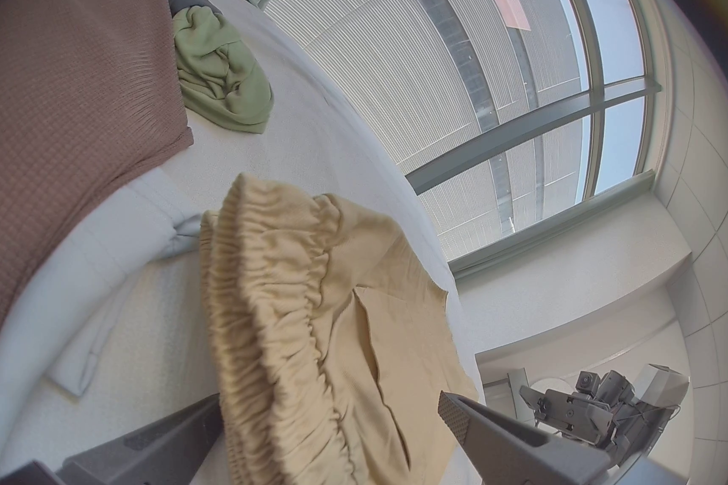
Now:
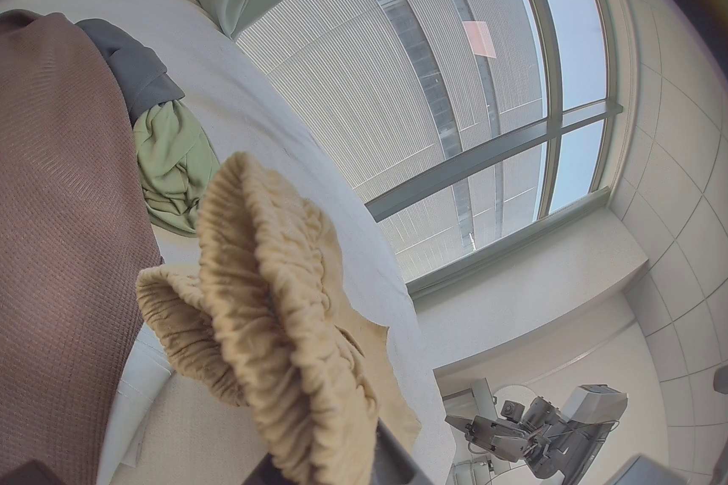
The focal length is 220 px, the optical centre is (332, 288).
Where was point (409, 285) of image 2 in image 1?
[449, 263]
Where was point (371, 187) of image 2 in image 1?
[405, 166]
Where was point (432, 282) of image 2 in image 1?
[471, 263]
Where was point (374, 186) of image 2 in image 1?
[409, 164]
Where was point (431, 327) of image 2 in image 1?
[469, 312]
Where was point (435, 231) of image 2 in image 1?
[474, 209]
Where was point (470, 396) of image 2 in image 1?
[506, 387]
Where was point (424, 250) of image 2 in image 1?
[463, 230]
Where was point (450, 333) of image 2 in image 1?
[488, 318]
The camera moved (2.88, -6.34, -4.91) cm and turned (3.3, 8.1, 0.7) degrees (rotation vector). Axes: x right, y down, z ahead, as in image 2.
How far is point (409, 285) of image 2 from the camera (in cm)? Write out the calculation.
Same point in image 1: (449, 263)
Lens distortion: too large to triangulate
Estimated depth ≈ 207.7 cm
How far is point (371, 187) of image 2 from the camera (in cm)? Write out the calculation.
Same point in image 1: (405, 166)
Lens distortion: too large to triangulate
Estimated depth ≈ 141.0 cm
